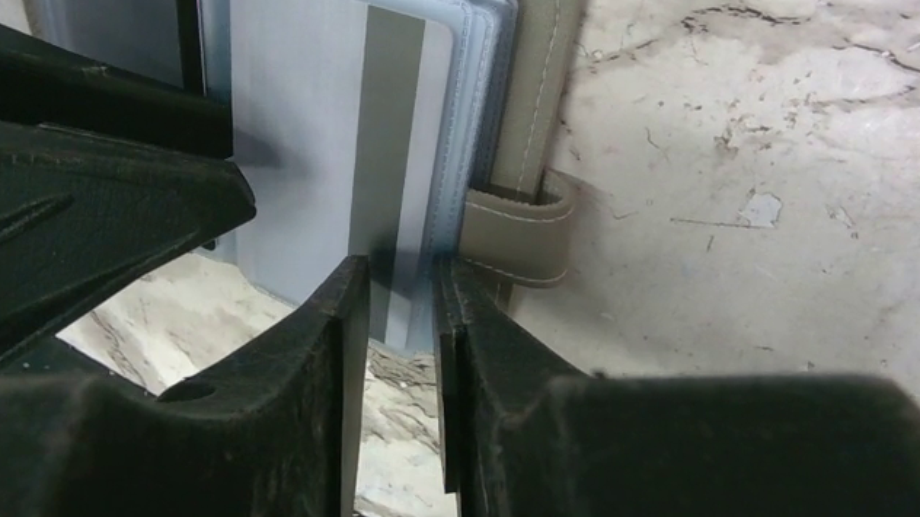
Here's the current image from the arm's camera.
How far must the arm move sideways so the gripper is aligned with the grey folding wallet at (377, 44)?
0.4 centimeters left

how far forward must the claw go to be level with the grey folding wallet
2.2 centimeters

